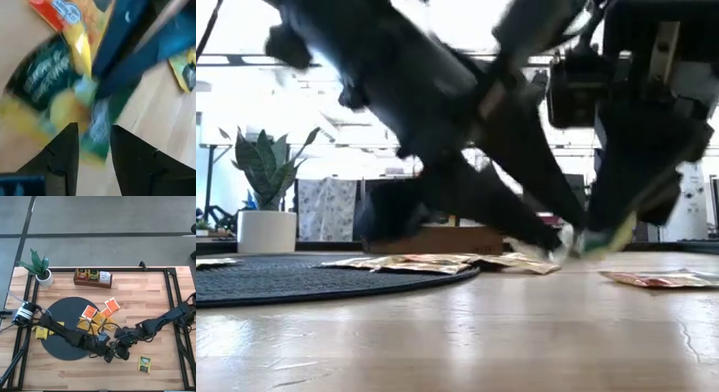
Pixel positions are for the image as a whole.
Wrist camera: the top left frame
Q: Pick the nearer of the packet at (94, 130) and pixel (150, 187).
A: pixel (150, 187)
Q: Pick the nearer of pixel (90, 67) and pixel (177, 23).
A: pixel (177, 23)
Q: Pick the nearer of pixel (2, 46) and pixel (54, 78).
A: pixel (54, 78)
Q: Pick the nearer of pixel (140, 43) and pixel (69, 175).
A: pixel (69, 175)
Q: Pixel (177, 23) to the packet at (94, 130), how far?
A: 6.4cm
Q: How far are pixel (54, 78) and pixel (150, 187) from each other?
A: 6.2cm
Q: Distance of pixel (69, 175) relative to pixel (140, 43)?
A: 6.4cm
